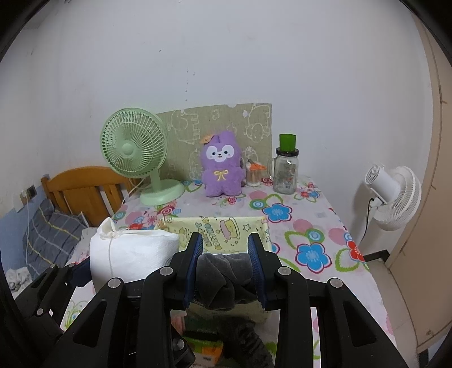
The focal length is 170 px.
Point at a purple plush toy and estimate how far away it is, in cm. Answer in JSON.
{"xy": [223, 175], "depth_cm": 54.3}
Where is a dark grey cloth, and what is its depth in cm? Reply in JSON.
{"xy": [223, 284], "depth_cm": 9.6}
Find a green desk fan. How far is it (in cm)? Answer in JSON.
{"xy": [134, 139], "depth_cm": 40.6}
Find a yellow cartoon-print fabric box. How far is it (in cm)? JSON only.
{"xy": [225, 235], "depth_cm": 31.2}
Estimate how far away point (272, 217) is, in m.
0.449
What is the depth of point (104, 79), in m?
0.495
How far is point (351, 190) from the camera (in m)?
0.666
